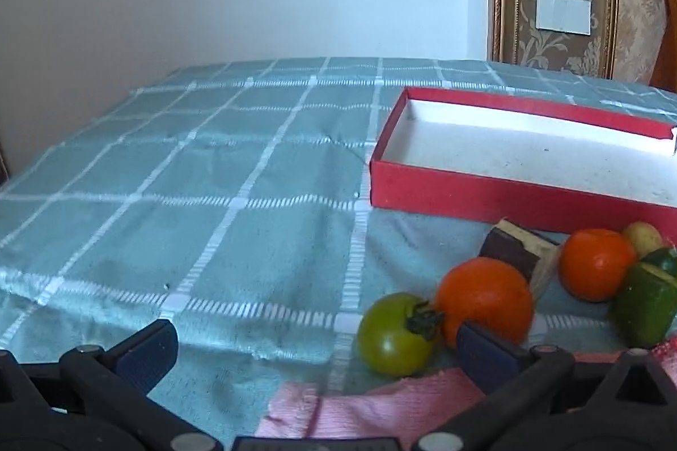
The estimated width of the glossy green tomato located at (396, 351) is 0.029m.
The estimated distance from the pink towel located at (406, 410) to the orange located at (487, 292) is 0.054m.
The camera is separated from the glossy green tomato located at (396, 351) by 0.150m.
